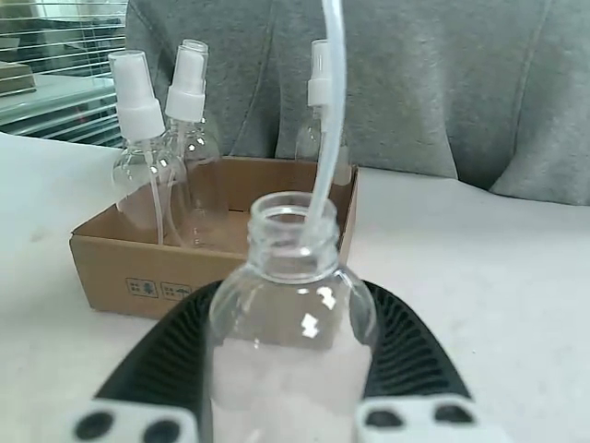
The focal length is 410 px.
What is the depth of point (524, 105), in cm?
40.5
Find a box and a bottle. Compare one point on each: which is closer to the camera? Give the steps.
Box: pixel (130, 277), depth ≈ 25.6 cm
Bottle: pixel (291, 334), depth ≈ 10.8 cm
Comparison: 10.8 < 25.6
Answer: bottle
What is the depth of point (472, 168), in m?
0.489
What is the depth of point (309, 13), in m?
0.425
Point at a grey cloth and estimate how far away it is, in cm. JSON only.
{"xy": [470, 89], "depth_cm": 42.1}
